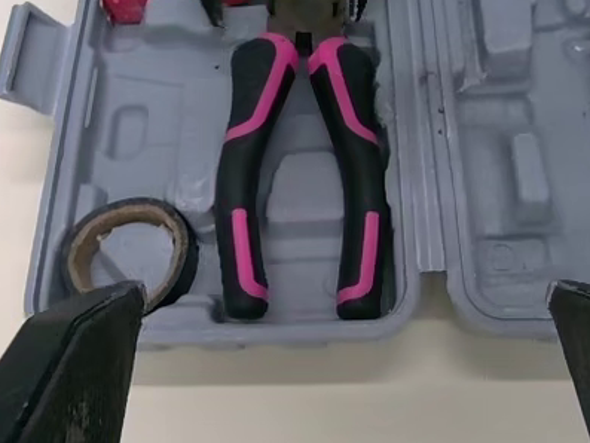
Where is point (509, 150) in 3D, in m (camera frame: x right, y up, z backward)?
(0.071, 0.023, -0.195)

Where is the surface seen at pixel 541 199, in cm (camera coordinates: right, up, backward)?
(7.7, 0.7, -18.2)

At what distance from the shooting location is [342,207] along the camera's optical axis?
194 millimetres

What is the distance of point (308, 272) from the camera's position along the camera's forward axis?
19.0 cm

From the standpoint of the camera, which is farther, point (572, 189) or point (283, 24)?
point (283, 24)

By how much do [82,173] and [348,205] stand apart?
0.310 feet

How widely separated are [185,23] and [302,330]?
4.96 inches

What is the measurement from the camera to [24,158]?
0.230m

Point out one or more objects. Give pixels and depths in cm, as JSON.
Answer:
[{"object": "open tool case", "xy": [498, 61], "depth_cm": 20.0}, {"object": "tape roll", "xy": [183, 259], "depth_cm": 18.5}]

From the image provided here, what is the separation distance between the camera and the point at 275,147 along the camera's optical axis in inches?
8.21

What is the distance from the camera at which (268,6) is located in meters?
0.225

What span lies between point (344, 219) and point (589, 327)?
0.103 meters

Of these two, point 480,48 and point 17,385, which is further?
point 480,48

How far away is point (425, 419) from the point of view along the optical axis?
17.3 cm

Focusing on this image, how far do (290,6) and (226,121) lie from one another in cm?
5.0

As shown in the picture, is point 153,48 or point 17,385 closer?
point 17,385

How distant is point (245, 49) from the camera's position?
0.668ft

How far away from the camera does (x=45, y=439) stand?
6.2cm
